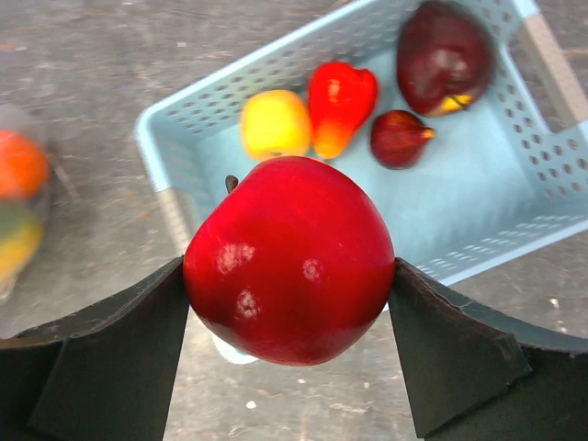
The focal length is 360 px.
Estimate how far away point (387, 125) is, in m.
0.294
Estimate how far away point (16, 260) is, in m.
0.314
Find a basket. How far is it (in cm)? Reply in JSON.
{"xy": [494, 192], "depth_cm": 31.3}
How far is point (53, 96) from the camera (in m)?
0.387
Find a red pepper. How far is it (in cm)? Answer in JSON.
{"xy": [342, 89], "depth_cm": 28.0}
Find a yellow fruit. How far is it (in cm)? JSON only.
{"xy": [277, 129], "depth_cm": 28.8}
